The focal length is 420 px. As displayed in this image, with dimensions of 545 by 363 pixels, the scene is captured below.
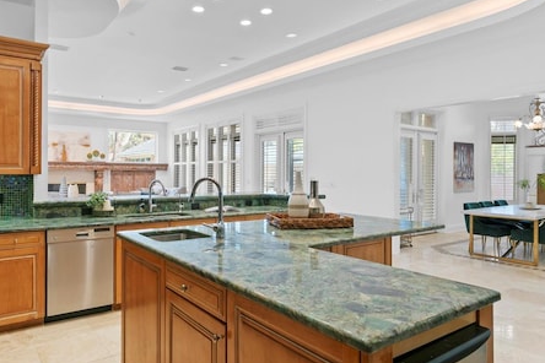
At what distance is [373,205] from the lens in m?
6.66

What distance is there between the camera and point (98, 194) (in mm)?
4153

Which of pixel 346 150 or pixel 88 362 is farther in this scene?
pixel 346 150

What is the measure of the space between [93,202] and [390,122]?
4.41 meters

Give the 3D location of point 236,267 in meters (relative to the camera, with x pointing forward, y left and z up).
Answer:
(1.74, 0.15, -0.36)

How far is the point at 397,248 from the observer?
6795 mm

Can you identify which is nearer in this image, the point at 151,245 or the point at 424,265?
the point at 151,245

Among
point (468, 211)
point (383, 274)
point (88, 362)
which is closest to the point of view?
point (383, 274)

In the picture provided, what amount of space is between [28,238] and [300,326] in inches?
113

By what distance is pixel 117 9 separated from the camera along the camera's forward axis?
4.08m

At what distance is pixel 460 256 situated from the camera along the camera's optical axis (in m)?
6.72

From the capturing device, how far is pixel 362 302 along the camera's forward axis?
139cm

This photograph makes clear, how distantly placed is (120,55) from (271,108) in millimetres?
3054

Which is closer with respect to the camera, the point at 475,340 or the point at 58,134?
the point at 475,340

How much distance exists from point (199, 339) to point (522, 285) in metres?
4.66

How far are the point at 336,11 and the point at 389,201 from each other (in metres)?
2.94

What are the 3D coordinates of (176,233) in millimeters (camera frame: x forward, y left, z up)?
(2687, 634, -341)

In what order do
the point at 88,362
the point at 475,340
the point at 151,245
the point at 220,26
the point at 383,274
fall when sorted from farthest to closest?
1. the point at 220,26
2. the point at 88,362
3. the point at 151,245
4. the point at 383,274
5. the point at 475,340

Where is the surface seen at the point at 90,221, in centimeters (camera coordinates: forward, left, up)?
(366, 166, -36)

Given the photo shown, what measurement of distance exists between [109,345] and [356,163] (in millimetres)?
4822

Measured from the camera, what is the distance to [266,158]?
8.64 m

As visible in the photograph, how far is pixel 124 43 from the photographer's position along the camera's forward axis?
5.91 m

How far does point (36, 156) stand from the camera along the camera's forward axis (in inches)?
142
